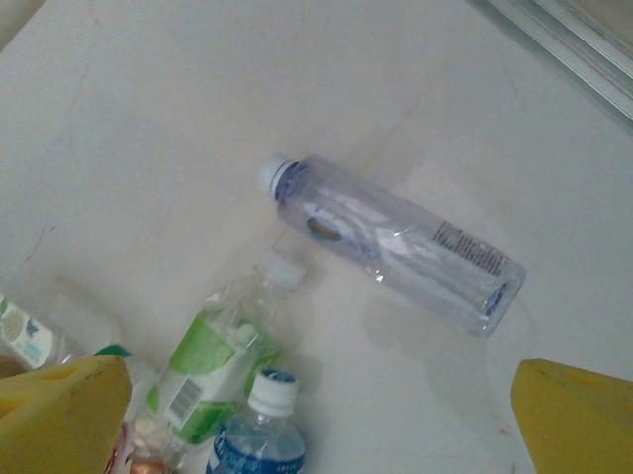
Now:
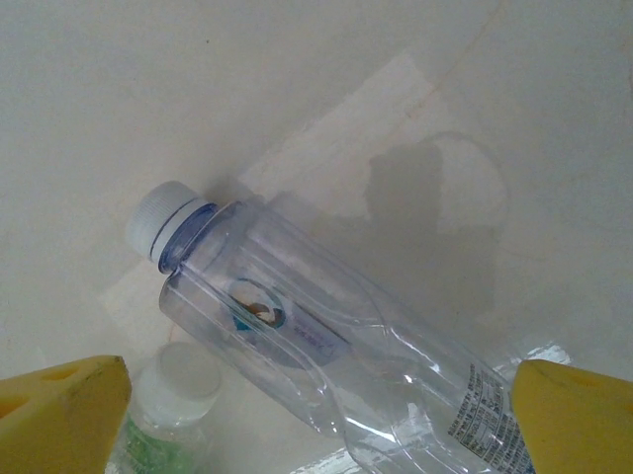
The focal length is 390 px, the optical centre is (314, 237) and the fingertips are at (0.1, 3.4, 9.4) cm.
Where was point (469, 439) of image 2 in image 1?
[444, 242]
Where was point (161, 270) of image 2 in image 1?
[276, 198]
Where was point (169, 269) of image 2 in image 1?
[279, 198]
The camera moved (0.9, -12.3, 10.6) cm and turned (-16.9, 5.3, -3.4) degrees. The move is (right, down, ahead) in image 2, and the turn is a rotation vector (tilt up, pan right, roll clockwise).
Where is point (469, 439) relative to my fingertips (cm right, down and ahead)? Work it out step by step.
In image 1: (444, 242)
Lens distortion: small
With the camera's turn undone = (444, 242) rotated by (16.9, -5.3, 3.4) degrees = (412, 132)
Parallax in y = 132 − 439 = -307 px
Pixels from centre = 132 − 237 = -105 px
Depth = (focal length × move down − pixels from centre × move ahead) / parallax = (390 × (-12.3) − (-105) × 10.6) / (-307) = (-4797 − (-1113)) / (-307) = -3684 / (-307) = 12.0 cm
Right of the camera = (x − centre x) × depth / focal length = (469 − 314) × 12.0 / 390 = 4.8 cm
Down from the camera = (y − centre y) × depth / focal length = (439 − 237) × 12.0 / 390 = 6.2 cm
Offset = (right, down, depth) − fingertips = (4.8, 6.2, 12.0) − (0.1, 3.4, 9.4) = (4.7, 2.8, 2.6) cm
Would closing now pinch that exact spot? no
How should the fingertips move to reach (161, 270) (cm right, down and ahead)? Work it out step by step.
In image 1: (276, 198)
Lens distortion: small
With the camera's turn undone = (276, 198) rotated by (16.9, -5.3, 3.4) degrees = (241, 69)
Parallax in y = 69 − 270 = -201 px
Pixels from centre = 69 − 237 = -168 px
Depth = (focal length × move down − pixels from centre × move ahead) / parallax = (390 × (-12.3) − (-168) × 10.6) / (-201) = (-4797 − (-1780.8)) / (-201) = -3016.2 / (-201) = 15.0 cm
Right of the camera = (x − centre x) × depth / focal length = (161 − 314) × 15.0 / 390 = -5.9 cm
Down from the camera = (y − centre y) × depth / focal length = (270 − 237) × 15.0 / 390 = 1.3 cm
Offset = (right, down, depth) − fingertips = (-5.9, 1.3, 15.0) − (0.1, 3.4, 9.4) = (-6.0, -2.1, 5.6) cm
Would closing now pinch that exact spot? no
